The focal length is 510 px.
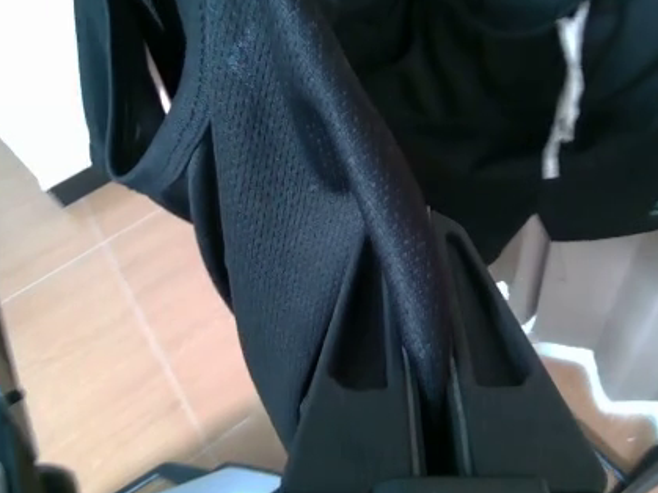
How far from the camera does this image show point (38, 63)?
55.13 inches

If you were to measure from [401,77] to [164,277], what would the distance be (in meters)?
1.10

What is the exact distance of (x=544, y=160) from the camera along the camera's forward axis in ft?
1.59

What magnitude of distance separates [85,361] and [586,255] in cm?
117.4

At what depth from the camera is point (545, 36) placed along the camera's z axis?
15.76 inches

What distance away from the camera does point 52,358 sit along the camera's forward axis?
132.1 cm

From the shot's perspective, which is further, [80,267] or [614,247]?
[80,267]

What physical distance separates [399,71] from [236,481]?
2.375 ft

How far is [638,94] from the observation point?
436 mm

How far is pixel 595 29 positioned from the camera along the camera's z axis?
0.40 meters

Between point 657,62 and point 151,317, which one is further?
point 151,317

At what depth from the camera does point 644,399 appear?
40.55 inches

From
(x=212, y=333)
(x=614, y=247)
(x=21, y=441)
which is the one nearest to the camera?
(x=21, y=441)

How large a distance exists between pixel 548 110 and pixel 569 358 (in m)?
0.86

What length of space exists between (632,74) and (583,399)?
2.872 feet

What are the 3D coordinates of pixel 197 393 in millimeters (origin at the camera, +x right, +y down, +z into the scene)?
(-304, 342, 1196)

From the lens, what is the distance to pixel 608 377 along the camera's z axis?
1026mm

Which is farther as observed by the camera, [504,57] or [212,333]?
[212,333]

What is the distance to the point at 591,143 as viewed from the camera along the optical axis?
1.545 ft

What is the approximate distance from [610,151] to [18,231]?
1.67 meters

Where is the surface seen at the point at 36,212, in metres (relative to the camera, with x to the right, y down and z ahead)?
(-0.907, -0.105, 1.647)

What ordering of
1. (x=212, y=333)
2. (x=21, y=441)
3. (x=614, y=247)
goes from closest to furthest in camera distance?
(x=21, y=441)
(x=614, y=247)
(x=212, y=333)

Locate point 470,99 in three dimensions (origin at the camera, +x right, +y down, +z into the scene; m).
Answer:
(0.135, -0.140, 0.473)
